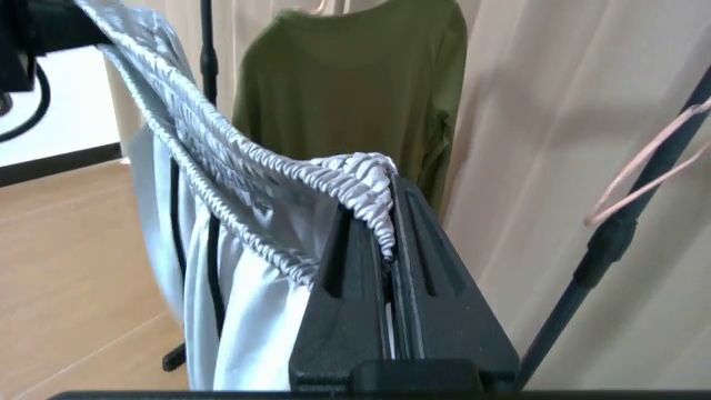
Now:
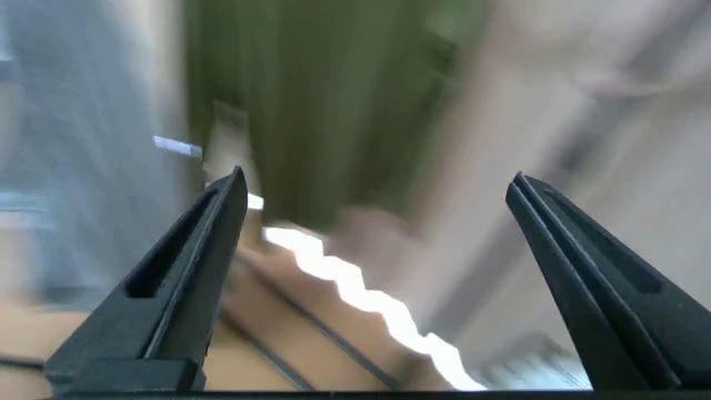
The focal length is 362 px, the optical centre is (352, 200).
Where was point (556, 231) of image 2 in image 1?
on the gripper
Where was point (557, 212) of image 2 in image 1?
on the gripper
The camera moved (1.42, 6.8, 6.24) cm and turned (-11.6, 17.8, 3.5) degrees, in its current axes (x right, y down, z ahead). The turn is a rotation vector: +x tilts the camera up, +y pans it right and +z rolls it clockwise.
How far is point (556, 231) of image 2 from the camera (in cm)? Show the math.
Same point in image 1: it moves with the camera, so can't triangulate
Estimated depth ≈ 14.5 cm
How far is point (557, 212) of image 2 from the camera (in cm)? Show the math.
Same point in image 1: it moves with the camera, so can't triangulate
Estimated depth ≈ 15.6 cm
